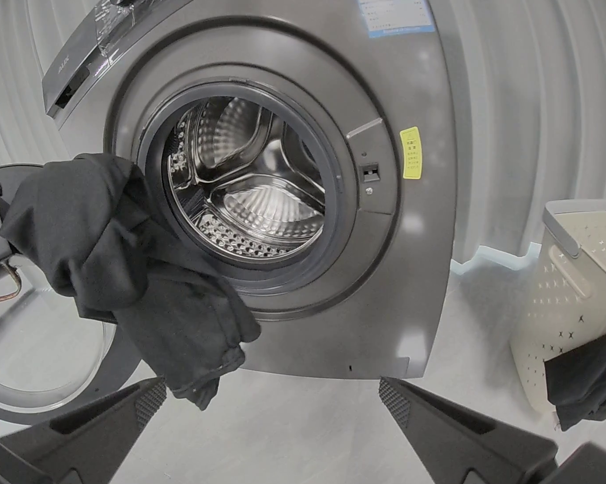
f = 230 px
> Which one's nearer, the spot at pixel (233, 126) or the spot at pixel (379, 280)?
Checking the spot at pixel (233, 126) against the spot at pixel (379, 280), the one with less depth is the spot at pixel (379, 280).
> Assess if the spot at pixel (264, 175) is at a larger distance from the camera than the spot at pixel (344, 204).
yes
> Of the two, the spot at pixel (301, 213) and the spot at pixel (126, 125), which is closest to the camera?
Of the two, the spot at pixel (301, 213) and the spot at pixel (126, 125), the one nearest the camera is the spot at pixel (126, 125).
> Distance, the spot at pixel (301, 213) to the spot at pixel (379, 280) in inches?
The direct distance between the spot at pixel (301, 213) and the spot at pixel (379, 280) works out to 13.7 in.
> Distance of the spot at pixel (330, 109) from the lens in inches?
In this image, the depth of the spot at pixel (330, 109) is roughly 9.3 in.
